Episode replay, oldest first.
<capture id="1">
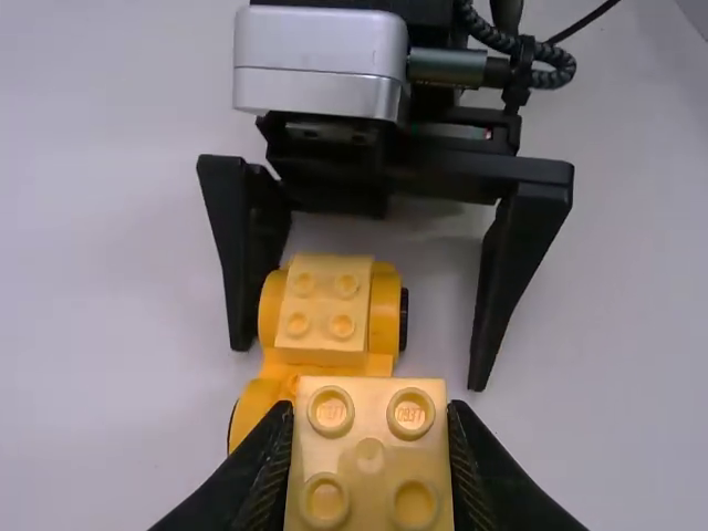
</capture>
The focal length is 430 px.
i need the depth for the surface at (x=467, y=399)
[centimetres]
18 cm
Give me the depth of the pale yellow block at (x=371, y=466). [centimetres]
9 cm
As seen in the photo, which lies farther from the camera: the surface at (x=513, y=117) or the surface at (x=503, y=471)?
The surface at (x=513, y=117)
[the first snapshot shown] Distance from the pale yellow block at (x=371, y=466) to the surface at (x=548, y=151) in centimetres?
22 cm
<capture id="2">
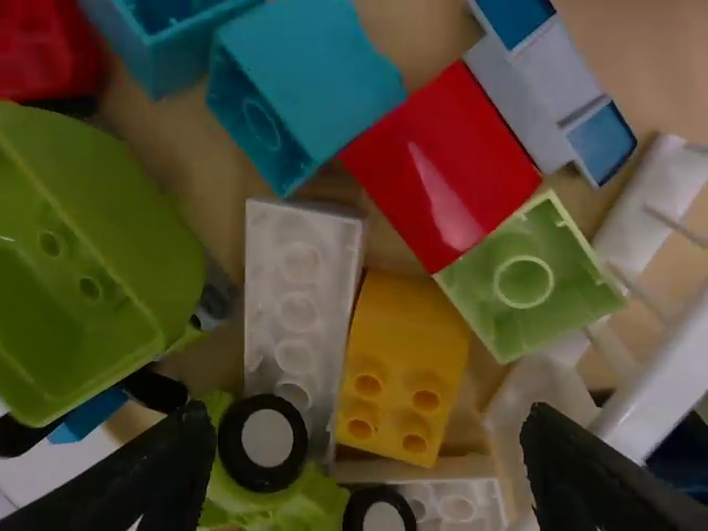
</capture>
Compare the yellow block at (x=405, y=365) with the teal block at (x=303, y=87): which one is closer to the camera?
The teal block
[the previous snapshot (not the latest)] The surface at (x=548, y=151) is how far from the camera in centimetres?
25 cm
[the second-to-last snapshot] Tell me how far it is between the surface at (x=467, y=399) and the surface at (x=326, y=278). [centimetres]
8 cm
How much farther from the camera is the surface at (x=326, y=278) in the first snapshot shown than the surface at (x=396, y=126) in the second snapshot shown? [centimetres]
8 cm
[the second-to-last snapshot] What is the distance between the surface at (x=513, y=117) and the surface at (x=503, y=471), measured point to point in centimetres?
13 cm
